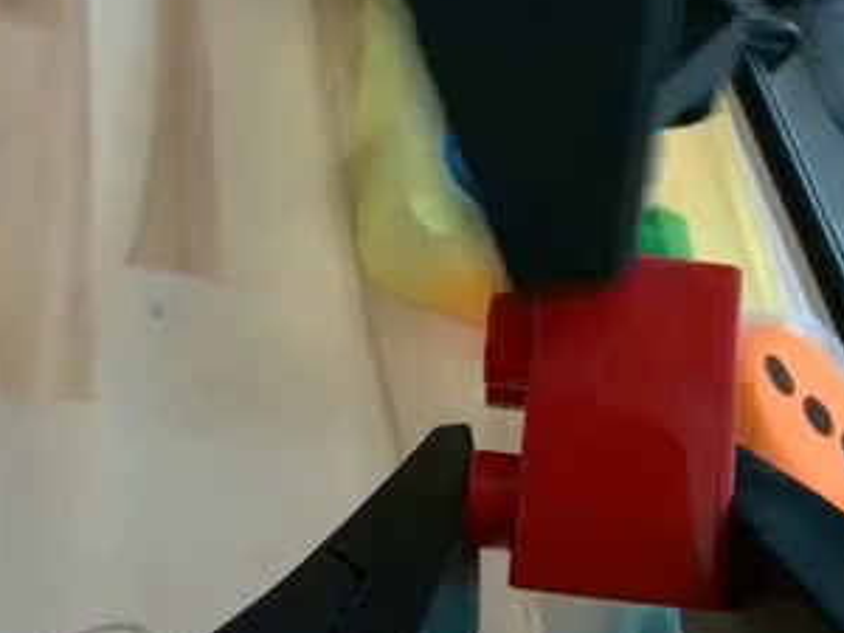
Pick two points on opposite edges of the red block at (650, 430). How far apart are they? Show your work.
Real size ~ 1.9 cm
Endpoints: (524, 420), (739, 438)
Apparent size = sqrt((739 - 524)**2 + (438 - 420)**2) = 216 px
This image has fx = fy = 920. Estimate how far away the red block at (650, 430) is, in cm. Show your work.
Distance = focal length * real size / apparent size = 920 * 1.9 / 216 = 8.1 cm
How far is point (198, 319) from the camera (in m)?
0.295
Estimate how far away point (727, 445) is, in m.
0.081
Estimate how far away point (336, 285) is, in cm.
34.0
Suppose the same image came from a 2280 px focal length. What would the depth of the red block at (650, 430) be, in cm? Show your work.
Distance = focal length * real size / apparent size = 2280 * 1.9 / 216 = 20.1 cm
